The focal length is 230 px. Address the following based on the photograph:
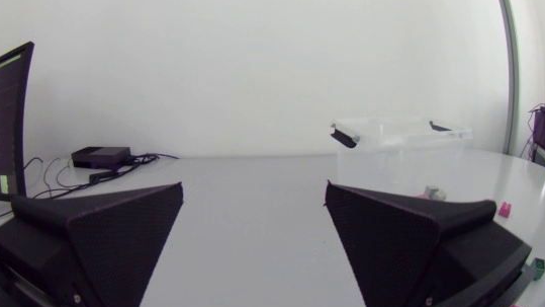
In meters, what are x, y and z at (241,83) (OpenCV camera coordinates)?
(-0.104, -0.234, 0.739)

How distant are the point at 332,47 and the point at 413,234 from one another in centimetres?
78.2

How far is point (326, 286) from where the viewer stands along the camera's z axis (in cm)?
26.7

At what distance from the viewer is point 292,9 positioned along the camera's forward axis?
667 mm

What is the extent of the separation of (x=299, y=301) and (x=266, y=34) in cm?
73.3

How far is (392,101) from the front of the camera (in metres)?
0.78

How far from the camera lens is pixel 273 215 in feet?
1.48

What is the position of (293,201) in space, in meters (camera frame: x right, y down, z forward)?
(0.048, 0.107, 0.505)

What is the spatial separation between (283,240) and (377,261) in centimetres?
32.6

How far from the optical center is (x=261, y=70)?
72.8 centimetres

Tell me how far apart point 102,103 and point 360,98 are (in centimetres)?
100.8

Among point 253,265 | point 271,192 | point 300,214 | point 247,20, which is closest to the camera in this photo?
point 253,265

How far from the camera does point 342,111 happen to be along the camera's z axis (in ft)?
2.56

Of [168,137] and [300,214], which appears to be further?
[168,137]

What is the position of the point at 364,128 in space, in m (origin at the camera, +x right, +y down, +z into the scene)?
(0.209, -0.053, 0.487)

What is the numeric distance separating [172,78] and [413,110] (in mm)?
930

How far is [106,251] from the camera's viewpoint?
0.160 ft

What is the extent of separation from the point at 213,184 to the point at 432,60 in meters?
0.95

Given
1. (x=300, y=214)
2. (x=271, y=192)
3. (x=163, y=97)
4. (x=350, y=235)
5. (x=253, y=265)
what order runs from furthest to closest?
(x=163, y=97) → (x=271, y=192) → (x=300, y=214) → (x=253, y=265) → (x=350, y=235)

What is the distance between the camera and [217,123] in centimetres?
77.6

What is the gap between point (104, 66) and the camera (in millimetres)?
684

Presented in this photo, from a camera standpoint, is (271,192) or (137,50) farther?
(137,50)

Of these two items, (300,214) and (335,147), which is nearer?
(300,214)
